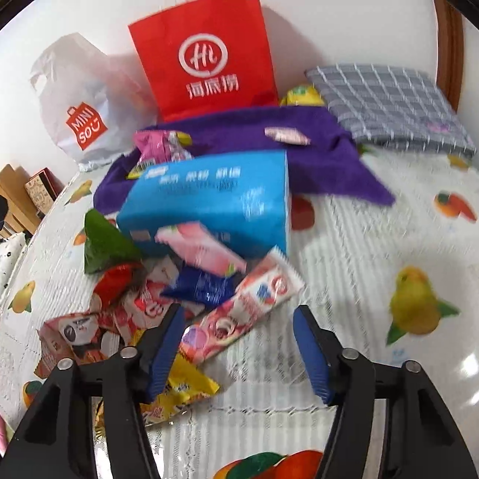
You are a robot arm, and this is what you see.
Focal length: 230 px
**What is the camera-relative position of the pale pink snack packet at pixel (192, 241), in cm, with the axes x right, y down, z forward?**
(-2.7, -0.5, 13.3)

